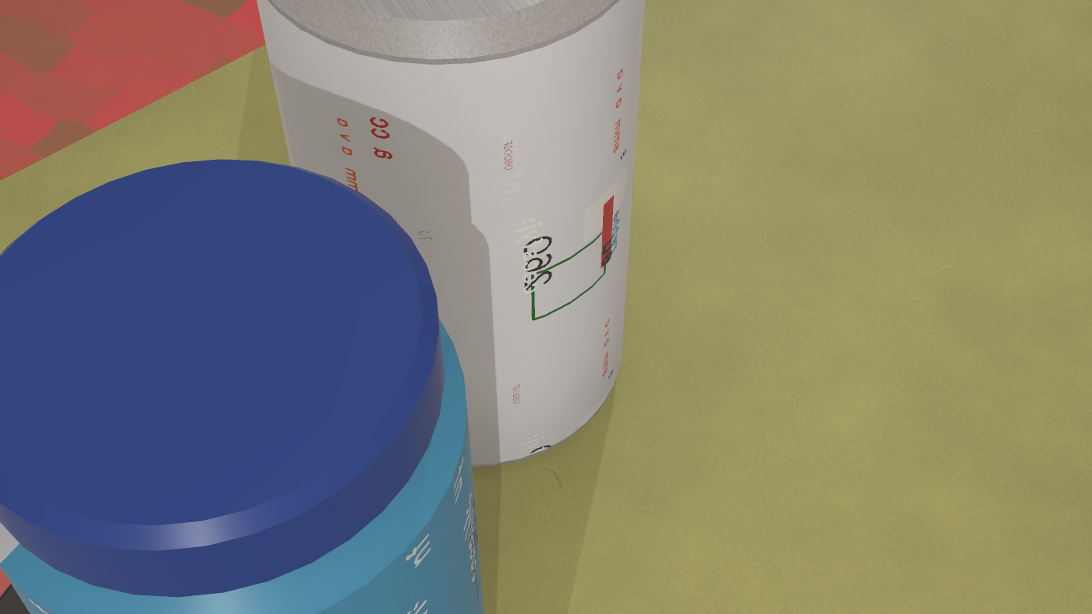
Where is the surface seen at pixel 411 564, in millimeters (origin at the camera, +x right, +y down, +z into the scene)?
(-17, 33, 177)

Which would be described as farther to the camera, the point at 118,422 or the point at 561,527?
the point at 561,527

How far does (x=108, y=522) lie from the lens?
0.153m

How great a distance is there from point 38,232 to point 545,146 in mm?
83

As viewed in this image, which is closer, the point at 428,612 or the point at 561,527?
the point at 428,612

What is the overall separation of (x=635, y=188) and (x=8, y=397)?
0.214 m

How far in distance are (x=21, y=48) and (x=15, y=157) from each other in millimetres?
193

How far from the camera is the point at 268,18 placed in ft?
0.733

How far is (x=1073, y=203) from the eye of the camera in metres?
0.351

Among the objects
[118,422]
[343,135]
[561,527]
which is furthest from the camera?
[561,527]

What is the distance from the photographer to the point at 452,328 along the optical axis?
0.854ft

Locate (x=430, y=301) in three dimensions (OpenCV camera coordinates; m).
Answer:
(-0.014, -0.001, 0.174)

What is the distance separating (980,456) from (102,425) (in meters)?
0.205

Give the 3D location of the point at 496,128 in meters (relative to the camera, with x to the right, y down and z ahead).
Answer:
(-0.008, -0.028, 0.222)

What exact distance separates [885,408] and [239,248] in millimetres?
179

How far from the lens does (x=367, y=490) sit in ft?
0.534

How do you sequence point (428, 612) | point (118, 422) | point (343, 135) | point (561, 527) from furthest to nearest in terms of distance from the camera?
1. point (561, 527)
2. point (343, 135)
3. point (428, 612)
4. point (118, 422)

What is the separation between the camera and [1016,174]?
0.357 m

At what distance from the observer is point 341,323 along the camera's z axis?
170 millimetres

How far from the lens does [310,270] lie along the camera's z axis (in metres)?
0.175

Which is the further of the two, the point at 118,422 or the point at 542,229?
the point at 542,229

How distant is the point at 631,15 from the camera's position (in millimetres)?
227

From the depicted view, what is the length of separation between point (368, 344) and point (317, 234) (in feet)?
0.064
